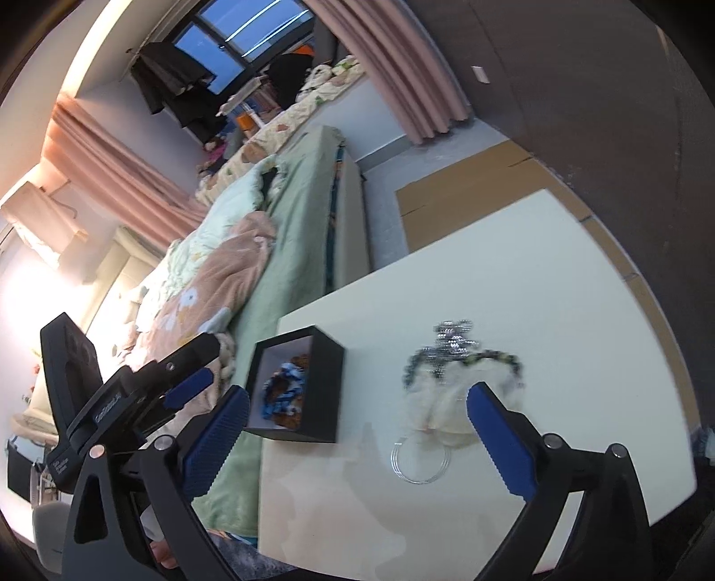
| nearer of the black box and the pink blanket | the black box |
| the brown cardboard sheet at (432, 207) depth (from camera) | 110.0 cm |
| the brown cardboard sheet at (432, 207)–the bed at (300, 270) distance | 76.7 cm |
